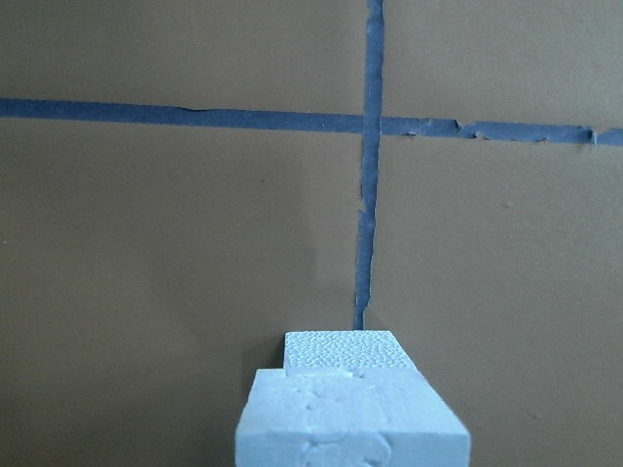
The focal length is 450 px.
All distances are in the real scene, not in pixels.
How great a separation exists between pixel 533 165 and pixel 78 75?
253 mm

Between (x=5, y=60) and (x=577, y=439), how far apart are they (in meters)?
0.39

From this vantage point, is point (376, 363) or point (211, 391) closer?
point (376, 363)

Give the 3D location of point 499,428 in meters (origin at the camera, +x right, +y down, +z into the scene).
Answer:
(0.111, 0.114, 0.268)

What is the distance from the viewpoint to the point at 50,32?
0.23 m

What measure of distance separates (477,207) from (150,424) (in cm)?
22.2

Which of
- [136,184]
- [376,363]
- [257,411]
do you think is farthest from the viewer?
[136,184]

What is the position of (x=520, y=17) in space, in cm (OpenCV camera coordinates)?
(11.5, -12.0, 24.8)

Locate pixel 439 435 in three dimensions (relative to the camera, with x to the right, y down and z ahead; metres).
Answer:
(0.037, 0.057, 0.130)

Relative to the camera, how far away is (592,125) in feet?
0.84

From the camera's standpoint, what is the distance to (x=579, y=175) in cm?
25.8

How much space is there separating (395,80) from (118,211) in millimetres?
167

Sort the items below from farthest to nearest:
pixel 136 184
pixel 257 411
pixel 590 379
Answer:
pixel 590 379 → pixel 136 184 → pixel 257 411

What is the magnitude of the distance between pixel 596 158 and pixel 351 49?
0.498 ft

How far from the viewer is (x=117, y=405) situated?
254 mm

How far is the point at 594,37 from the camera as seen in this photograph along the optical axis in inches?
9.90

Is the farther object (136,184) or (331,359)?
(136,184)

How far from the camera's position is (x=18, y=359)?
24.8cm

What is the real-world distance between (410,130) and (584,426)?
0.21 meters

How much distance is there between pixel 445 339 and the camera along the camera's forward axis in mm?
261

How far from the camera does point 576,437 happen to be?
27.1 centimetres

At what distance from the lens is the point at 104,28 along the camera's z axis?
237 millimetres

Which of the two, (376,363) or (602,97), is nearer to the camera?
(376,363)
